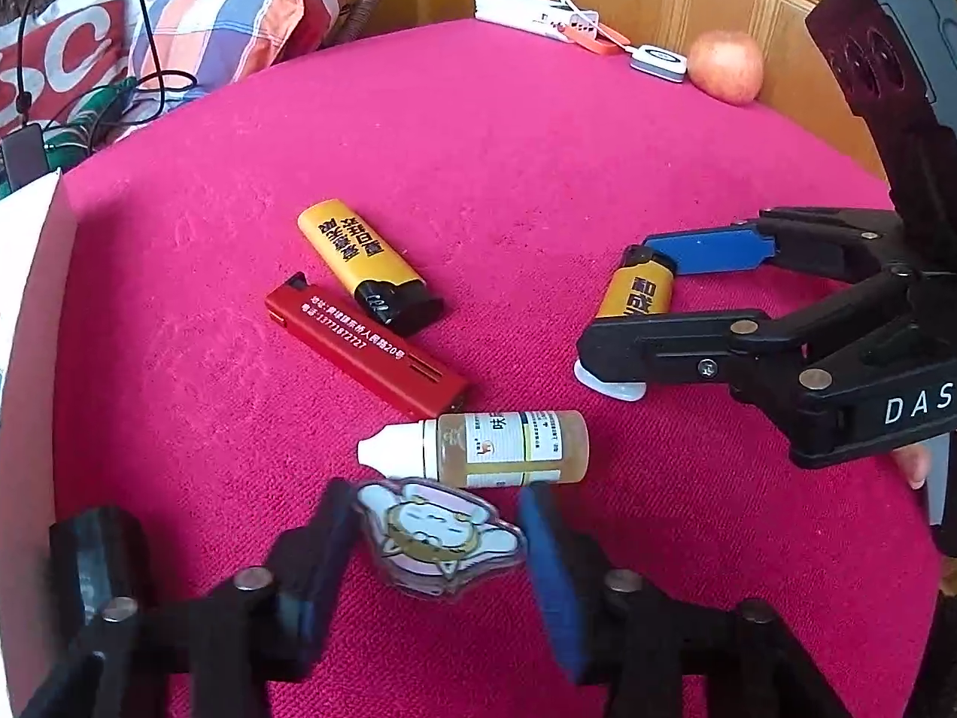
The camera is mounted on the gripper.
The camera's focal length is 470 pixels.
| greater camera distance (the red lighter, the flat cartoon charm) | red lighter |
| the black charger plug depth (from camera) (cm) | 9.0 |
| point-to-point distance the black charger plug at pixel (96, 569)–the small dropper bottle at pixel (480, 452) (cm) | 10.7 |
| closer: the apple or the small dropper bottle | small dropper bottle |
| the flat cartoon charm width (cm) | 3.0 |
